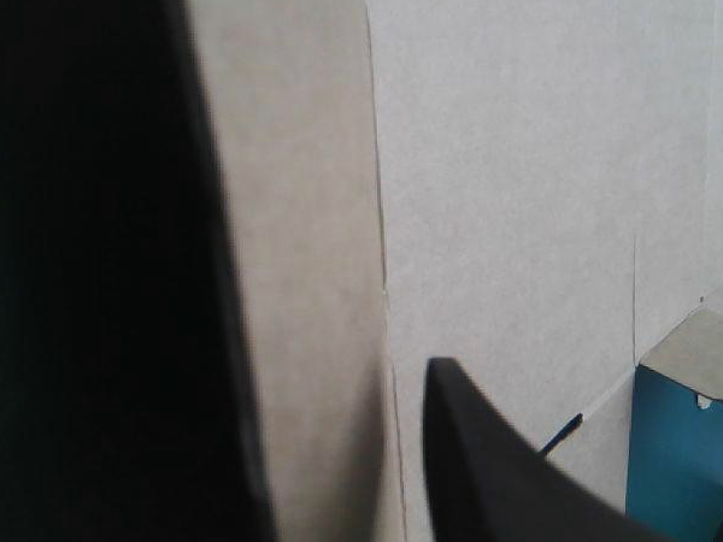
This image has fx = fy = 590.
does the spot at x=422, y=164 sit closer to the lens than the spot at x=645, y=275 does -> Yes
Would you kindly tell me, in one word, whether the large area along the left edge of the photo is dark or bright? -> Dark
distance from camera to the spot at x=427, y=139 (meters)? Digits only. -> 0.168
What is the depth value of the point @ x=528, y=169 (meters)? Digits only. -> 0.209
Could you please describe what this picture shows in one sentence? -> It is a close-up view of pale, cardboard-like surfaces, with a large black area on the left, a blurry dark shape at the bottom, a thin dark object near it, and a blue area at the lower right.
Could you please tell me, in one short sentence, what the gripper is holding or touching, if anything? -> Nothing can be clearly seen being held by the gripper.
